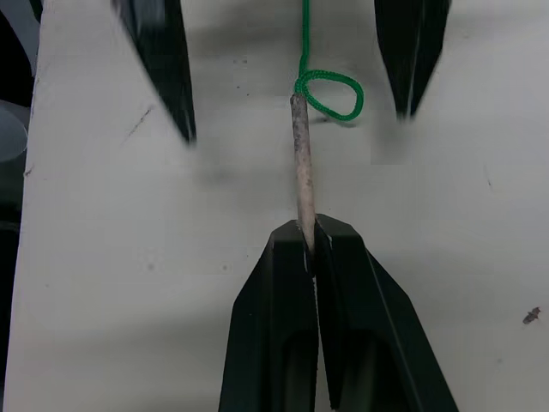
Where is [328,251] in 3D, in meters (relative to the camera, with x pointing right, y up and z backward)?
(0.012, -0.011, -0.074)

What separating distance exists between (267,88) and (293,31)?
3.0cm

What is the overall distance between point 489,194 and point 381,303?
8.2 cm

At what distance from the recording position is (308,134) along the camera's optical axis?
11.4cm

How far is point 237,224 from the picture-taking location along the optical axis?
113mm

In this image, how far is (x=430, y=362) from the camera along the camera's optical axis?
5.7cm

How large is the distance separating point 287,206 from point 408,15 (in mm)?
67

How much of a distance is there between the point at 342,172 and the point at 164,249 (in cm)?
6.7

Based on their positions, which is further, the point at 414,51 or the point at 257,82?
the point at 257,82

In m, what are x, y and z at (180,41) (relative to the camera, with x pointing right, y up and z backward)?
(-0.025, 0.043, -0.088)

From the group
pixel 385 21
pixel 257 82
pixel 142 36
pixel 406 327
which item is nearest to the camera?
pixel 406 327

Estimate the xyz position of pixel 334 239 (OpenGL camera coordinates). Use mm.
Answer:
(13, -8, -75)

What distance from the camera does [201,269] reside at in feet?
0.357

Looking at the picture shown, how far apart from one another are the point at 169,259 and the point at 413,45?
98mm

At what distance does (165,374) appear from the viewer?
0.098 metres

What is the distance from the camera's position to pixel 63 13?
0.494 ft

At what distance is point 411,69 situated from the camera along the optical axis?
0.095 m

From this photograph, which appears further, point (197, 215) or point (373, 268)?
point (197, 215)

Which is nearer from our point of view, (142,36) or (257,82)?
(142,36)

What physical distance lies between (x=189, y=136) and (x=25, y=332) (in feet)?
0.262

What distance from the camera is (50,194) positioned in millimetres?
119

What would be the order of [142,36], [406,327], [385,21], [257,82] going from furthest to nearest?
1. [257,82]
2. [385,21]
3. [142,36]
4. [406,327]

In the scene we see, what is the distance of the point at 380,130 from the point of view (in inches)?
4.91
